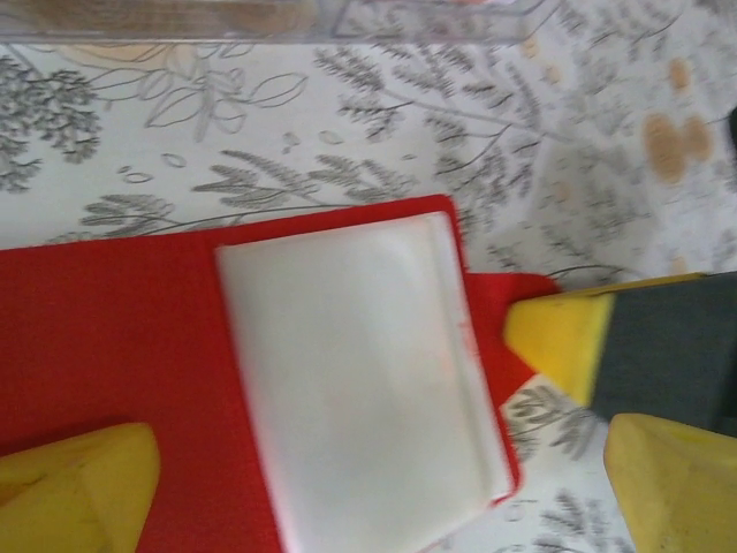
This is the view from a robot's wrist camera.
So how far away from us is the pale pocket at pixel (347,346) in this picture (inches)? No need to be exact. Somewhere near 5 inches.
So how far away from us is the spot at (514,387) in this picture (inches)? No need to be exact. Somewhere near 7 inches.
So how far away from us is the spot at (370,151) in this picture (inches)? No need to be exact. Somewhere near 6 inches.
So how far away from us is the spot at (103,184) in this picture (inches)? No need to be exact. Somewhere near 4 inches.
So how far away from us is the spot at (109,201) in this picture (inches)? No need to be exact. Somewhere near 4 inches.
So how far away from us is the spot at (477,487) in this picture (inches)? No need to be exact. Somewhere near 6 inches.
